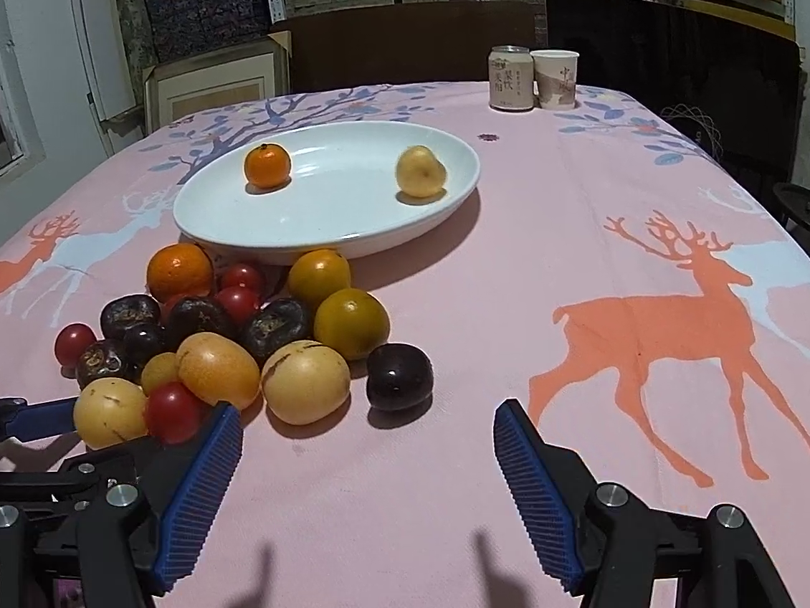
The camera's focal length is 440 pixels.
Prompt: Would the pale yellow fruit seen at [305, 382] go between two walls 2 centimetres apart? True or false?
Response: False

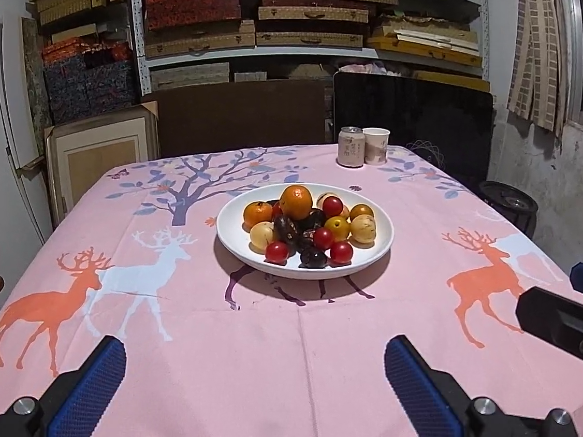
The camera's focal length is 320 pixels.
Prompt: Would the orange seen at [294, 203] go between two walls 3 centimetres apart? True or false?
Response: False

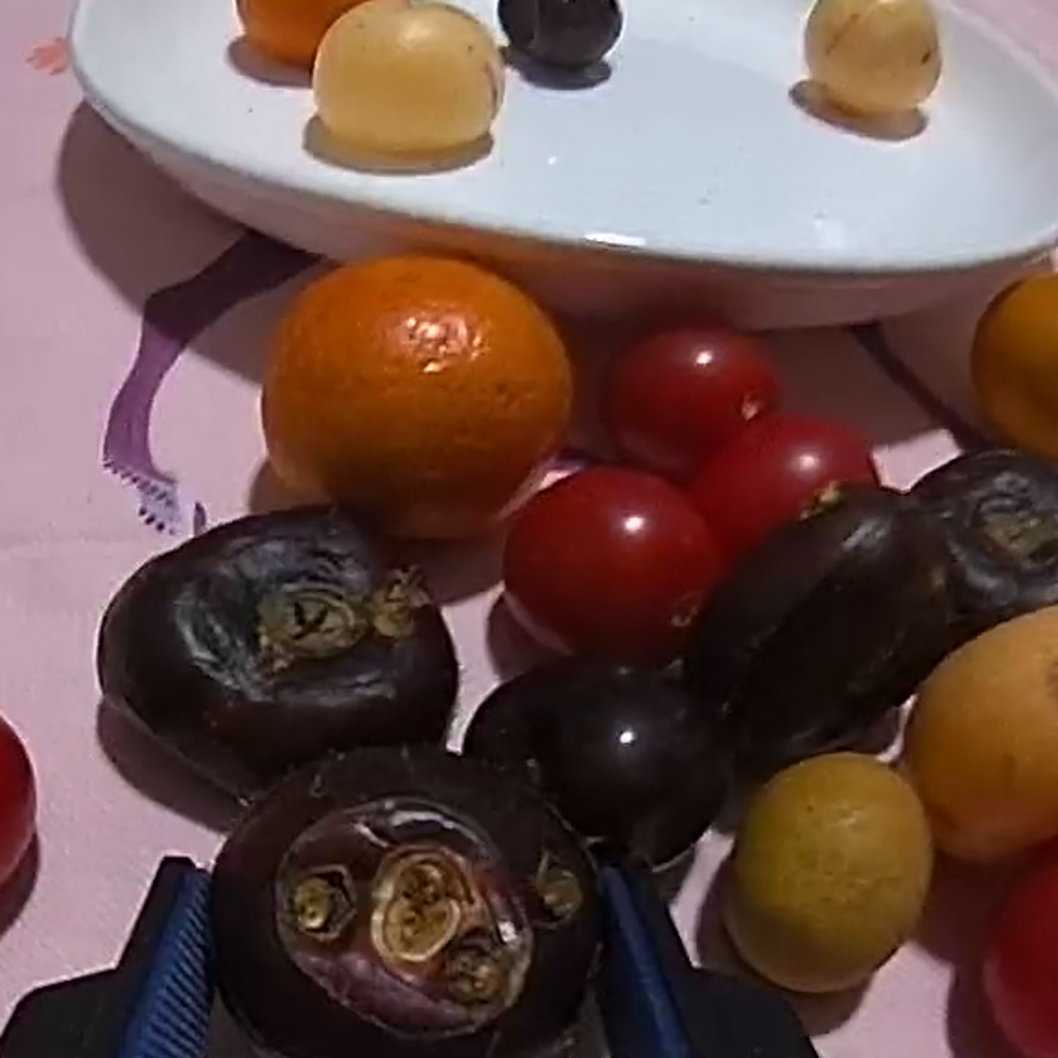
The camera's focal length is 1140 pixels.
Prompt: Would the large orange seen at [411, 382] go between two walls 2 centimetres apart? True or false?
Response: False

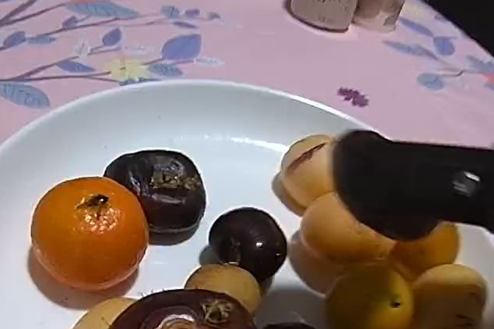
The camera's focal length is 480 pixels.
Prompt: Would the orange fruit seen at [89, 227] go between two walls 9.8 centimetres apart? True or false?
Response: True

